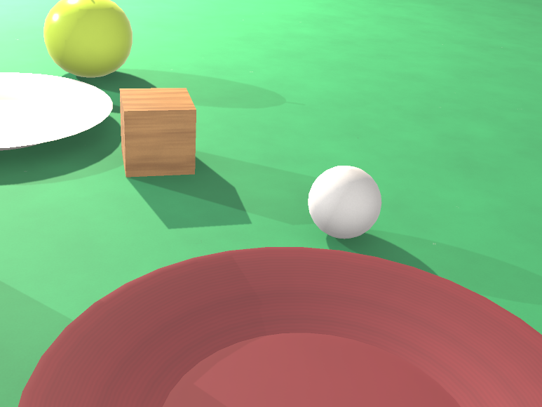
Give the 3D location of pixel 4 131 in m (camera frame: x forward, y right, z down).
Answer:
(0.497, -0.197, -0.053)

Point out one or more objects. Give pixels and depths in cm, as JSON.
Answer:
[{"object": "cube", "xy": [158, 132], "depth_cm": 44.3}, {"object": "ball", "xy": [344, 202], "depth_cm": 37.2}]

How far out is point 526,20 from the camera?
1.067 meters

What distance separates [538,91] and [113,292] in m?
0.565

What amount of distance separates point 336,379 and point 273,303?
52 mm

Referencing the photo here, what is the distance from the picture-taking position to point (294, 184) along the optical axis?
1.509 ft

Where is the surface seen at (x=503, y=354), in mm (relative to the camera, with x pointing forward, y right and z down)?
(288, 100, 65)

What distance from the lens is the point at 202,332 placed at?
29.8 centimetres

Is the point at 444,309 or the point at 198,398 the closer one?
the point at 198,398

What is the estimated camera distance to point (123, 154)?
0.463 m

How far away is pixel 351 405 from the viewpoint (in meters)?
0.270

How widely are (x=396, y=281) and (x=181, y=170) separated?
0.190 meters

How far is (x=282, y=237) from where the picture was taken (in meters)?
0.394

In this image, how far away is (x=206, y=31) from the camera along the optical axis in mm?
841

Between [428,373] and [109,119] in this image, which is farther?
[109,119]

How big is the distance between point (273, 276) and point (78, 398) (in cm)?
11.4

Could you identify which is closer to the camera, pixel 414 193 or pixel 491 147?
pixel 414 193

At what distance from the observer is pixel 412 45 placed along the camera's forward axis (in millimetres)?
858
